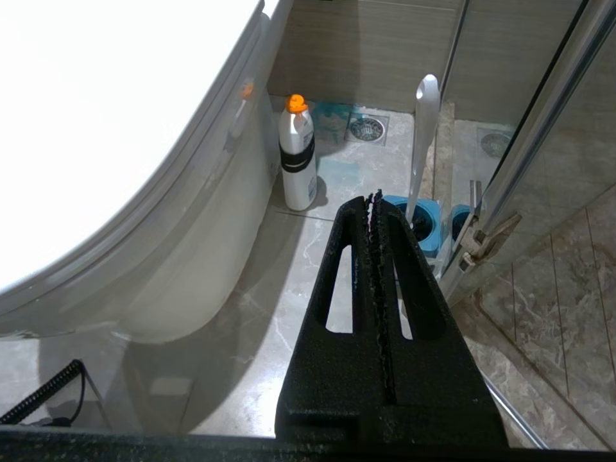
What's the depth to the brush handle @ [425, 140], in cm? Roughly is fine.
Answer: 48 centimeters
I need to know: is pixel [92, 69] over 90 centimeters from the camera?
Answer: no
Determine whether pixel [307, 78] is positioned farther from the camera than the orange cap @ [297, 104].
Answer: yes
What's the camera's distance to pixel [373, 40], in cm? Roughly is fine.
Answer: 86 centimeters
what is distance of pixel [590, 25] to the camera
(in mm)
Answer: 252 millimeters
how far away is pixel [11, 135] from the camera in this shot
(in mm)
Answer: 402 millimeters
